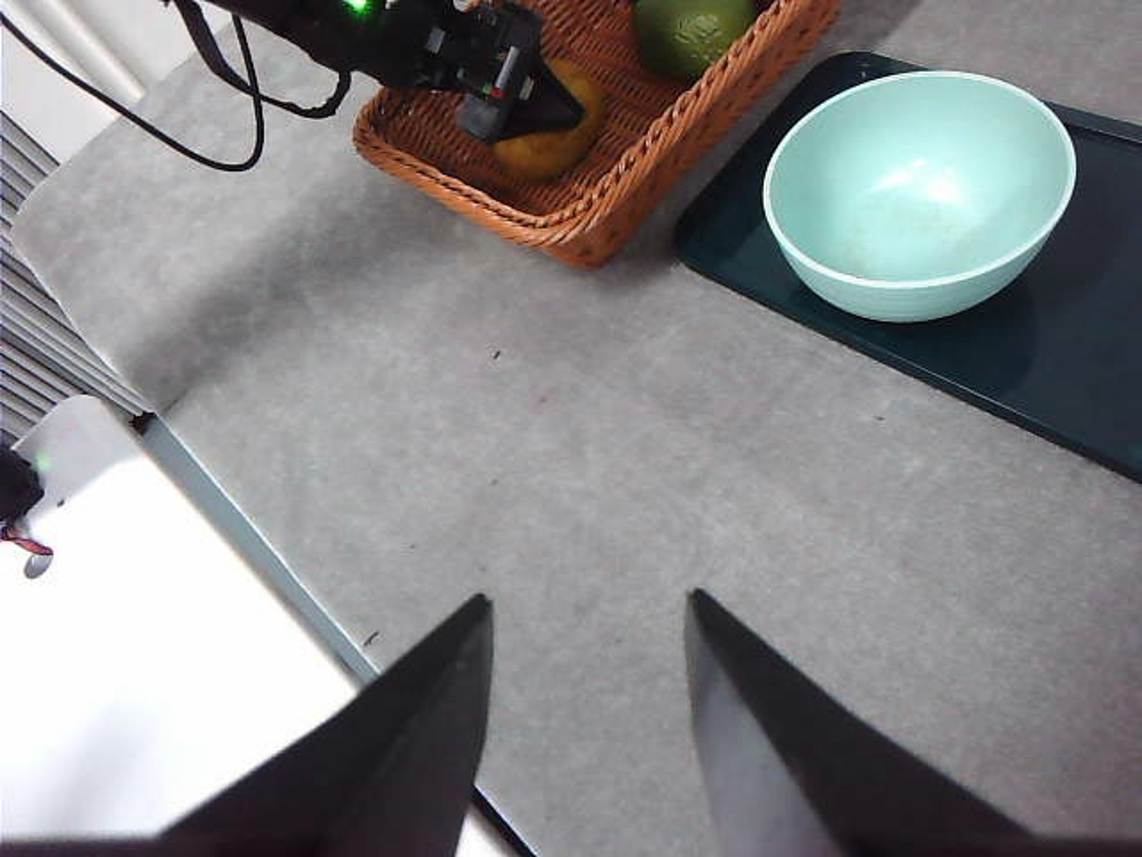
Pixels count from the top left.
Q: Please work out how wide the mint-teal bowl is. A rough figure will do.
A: Looks like 12 centimeters.
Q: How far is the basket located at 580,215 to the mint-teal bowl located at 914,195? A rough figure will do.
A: Best guess: 16 centimeters.
